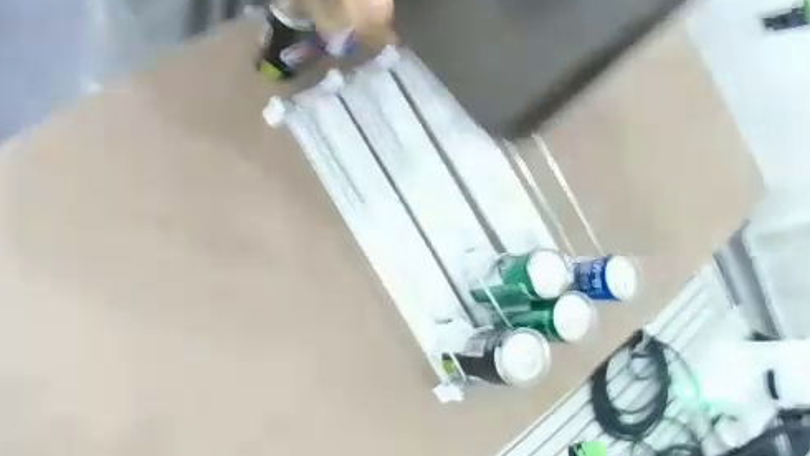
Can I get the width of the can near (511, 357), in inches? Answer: Roughly 2.0 inches.
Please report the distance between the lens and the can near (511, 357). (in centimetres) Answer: The camera is 54.3 centimetres from the can near (511, 357).
